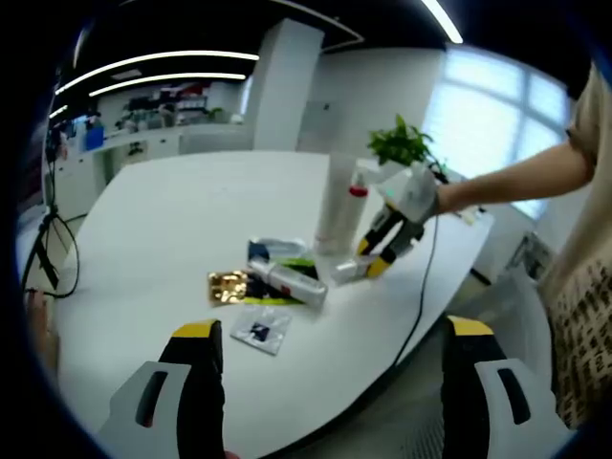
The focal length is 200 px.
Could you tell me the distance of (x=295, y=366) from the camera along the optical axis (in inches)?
7.73

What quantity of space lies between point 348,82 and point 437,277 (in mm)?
3208

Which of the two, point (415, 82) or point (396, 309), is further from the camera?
point (415, 82)

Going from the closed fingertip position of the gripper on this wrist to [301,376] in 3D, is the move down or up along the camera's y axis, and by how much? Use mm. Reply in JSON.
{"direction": "down", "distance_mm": 108}

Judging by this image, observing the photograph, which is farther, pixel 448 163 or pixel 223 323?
pixel 448 163

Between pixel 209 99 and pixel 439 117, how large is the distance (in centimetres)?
498.2

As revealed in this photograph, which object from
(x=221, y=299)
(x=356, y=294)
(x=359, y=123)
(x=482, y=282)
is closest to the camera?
(x=221, y=299)

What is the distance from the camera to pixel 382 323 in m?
0.276

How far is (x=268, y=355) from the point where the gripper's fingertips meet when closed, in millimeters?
134

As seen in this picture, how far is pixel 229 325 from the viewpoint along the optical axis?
0.218m

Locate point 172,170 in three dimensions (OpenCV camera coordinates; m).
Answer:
(-0.620, -0.261, 0.619)

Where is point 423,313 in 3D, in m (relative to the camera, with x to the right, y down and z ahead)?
(0.169, 0.135, 0.304)

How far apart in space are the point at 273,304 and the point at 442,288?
1.109ft

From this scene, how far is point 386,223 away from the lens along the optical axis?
340 mm

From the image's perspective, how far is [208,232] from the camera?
0.364 meters

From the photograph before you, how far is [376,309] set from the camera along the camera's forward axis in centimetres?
29.9

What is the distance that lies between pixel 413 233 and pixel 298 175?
2.019ft

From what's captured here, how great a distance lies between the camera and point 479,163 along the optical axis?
63.07 inches

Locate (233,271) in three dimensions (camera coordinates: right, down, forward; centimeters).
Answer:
(-14.7, 5.8, 29.8)

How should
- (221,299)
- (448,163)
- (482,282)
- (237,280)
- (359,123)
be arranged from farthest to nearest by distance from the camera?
(359,123)
(448,163)
(482,282)
(237,280)
(221,299)

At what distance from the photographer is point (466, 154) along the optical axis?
1.689m

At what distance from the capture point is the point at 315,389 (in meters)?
0.176

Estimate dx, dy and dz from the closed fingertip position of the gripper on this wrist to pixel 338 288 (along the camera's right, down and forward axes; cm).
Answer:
(2.3, 3.6, 19.9)

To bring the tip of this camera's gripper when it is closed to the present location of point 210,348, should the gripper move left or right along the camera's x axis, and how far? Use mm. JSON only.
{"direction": "left", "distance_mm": 50}

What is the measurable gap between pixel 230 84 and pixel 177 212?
547.1 cm

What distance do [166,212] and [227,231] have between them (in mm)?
190

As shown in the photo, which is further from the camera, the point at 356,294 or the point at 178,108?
the point at 178,108
